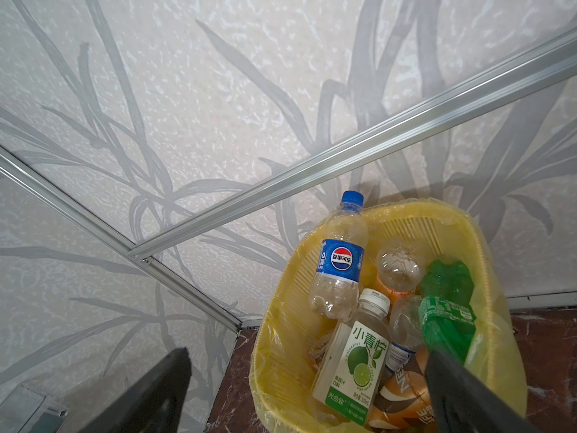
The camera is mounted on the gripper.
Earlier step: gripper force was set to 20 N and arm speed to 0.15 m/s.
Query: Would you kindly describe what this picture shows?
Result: A bin with a yellow lining holds several empty plastic bottles and stands on a dark reddish floor beside a pale wall with a grey leaf pattern, with dark gripper fingers at the bottom edge.
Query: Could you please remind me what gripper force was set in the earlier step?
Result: 20 N
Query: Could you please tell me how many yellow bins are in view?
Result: There is one yellow bin in view.
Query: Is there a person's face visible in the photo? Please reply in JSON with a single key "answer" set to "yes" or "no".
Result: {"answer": "no"}
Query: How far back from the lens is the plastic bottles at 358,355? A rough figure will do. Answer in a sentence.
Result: From the look of it, the plastic bottles at 358,355 are 30 cm from the camera.
